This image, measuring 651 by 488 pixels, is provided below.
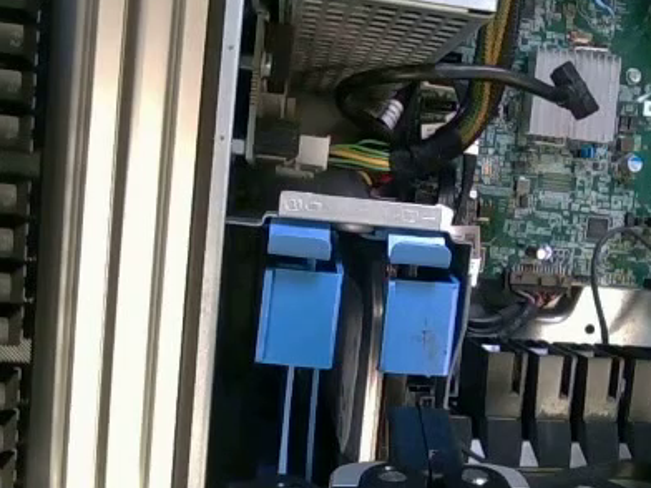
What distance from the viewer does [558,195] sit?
0.324 m

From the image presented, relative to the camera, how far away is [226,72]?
156 millimetres

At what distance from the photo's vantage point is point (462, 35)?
7.42 inches

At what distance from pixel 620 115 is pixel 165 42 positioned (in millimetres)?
229

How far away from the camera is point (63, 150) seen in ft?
1.045

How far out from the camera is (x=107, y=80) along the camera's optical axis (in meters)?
0.319

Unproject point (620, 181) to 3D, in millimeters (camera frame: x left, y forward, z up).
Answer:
(-152, 326, 32)

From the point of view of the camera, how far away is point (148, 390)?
1.083 feet

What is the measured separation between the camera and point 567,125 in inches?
12.22

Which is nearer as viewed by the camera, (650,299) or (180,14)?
(180,14)

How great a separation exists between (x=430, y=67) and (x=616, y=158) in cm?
14.9

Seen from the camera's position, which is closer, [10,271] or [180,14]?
[10,271]

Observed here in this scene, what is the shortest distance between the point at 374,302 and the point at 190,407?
58mm

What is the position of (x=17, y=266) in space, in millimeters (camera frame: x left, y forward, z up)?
(135, 296, -10)

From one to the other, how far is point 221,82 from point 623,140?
242mm

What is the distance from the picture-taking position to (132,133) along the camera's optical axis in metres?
0.322

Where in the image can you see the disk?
[419,326]

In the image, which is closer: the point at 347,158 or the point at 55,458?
the point at 347,158
